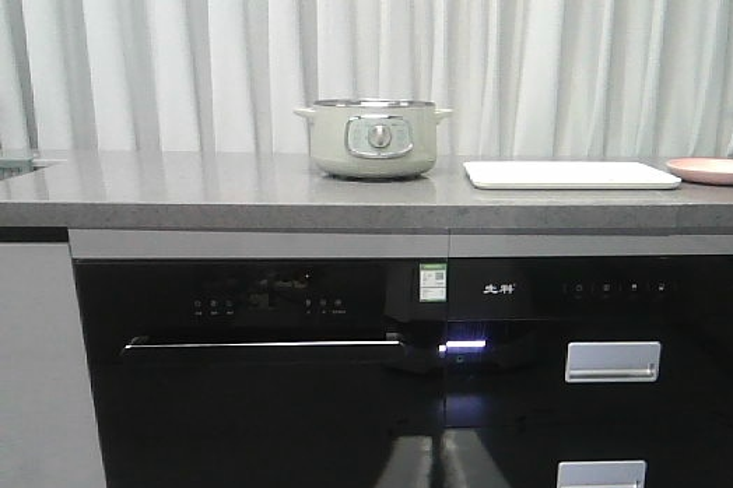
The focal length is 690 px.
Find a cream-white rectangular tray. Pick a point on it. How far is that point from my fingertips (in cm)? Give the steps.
Where the fingertips would meet: at (433, 478), depth: about 12.0 cm
Cream-white rectangular tray: at (486, 174), depth: about 133.9 cm
Ahead = object depth - fingertip depth = 133.9 - 12.0 = 121.9 cm
Right of the fingertips: about 10.5 cm
Down from the fingertips: about -28.6 cm
Straight-line distance = sqrt(ahead^2 + right^2 + down^2) = sqrt(121.9^2 + 10.5^2 + (-28.6)^2) = 125.6 cm
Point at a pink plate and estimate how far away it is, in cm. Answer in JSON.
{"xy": [732, 174], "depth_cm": 124.6}
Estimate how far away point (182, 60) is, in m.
1.625
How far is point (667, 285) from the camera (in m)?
1.173
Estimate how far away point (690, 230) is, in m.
1.131
